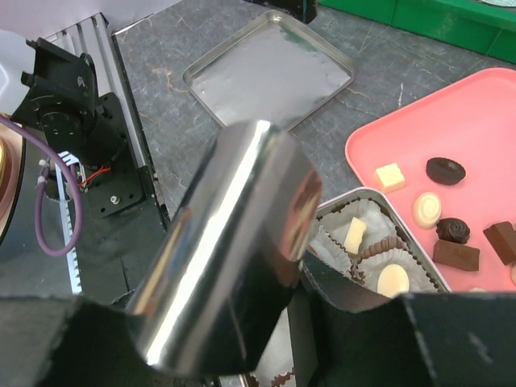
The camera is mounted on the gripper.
> How far is the tray at column 275, row 72 from me, looking through this camera?
(A) 0.435 m
(B) 1.355 m
(C) 0.768 m
(A)
> Distance of the shiny metal scoop at column 208, row 302 from the lens?
(A) 0.042 m
(B) 0.014 m
(C) 0.025 m
(D) 0.071 m
(D)
> I need the distance between the fingertips and the chocolate at column 445, row 171.
(A) 0.119 m
(B) 0.260 m
(B)
> Sideways, where's the tray at column 275, row 72 compared to the fingertips?
(A) right: 0.030 m
(B) left: 0.030 m
(A)
> Work out how far left or right the shiny metal scoop at column 208, row 302 is from the claw. I need it in m.
Left: 0.009 m.
